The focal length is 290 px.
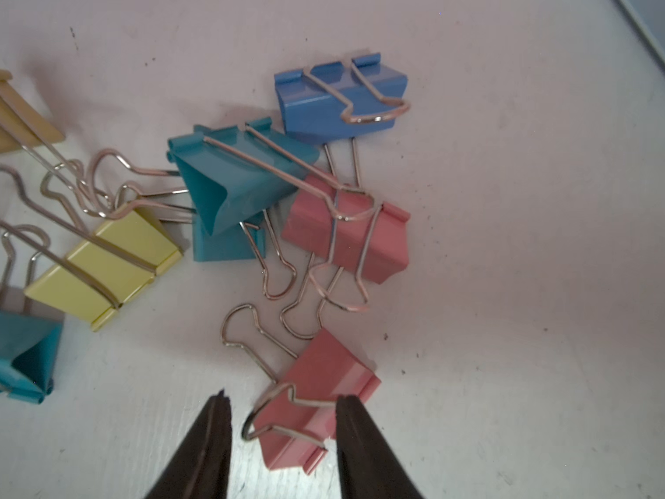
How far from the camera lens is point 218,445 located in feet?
0.24

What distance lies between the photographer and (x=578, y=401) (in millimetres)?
160

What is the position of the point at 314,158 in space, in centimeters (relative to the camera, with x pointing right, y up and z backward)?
(-0.8, 3.5, -12.1)

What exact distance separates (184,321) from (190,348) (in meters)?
0.01

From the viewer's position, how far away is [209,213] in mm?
102

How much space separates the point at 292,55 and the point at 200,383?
152mm

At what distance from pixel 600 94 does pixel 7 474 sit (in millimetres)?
328

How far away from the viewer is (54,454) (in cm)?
11.7

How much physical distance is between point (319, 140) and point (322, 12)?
0.202 ft

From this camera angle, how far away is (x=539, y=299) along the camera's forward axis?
158mm

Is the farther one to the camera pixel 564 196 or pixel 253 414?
pixel 564 196

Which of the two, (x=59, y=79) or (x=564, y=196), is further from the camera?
(x=564, y=196)

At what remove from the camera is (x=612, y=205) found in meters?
0.17

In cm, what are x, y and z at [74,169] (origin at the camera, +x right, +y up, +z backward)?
(-11.6, 3.4, -11.6)

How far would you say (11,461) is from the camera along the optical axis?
0.11 meters

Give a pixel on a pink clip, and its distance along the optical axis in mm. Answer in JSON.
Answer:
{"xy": [320, 369], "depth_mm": 130}

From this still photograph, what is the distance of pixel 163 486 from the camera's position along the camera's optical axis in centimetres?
5.7

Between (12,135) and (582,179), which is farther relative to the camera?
(582,179)
